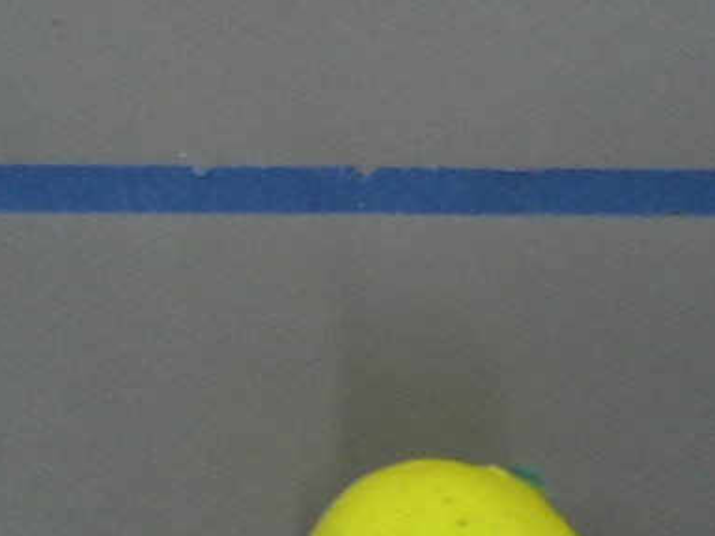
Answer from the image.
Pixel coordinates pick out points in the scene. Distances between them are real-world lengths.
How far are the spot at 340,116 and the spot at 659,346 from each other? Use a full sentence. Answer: The spot at 659,346 lies at a distance from the spot at 340,116 of about 8.0 centimeters.
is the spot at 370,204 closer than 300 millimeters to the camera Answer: Yep.
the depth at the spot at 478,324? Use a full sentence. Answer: The camera sees the spot at 478,324 at a depth of 17.6 centimeters.
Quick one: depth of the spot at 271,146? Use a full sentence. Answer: In camera coordinates, the spot at 271,146 has a depth of 17.7 centimeters.
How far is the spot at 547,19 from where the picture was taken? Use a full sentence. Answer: From the viewpoint of this photo, the spot at 547,19 is 17.8 centimeters away.
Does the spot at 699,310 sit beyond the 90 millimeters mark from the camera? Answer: Yep.
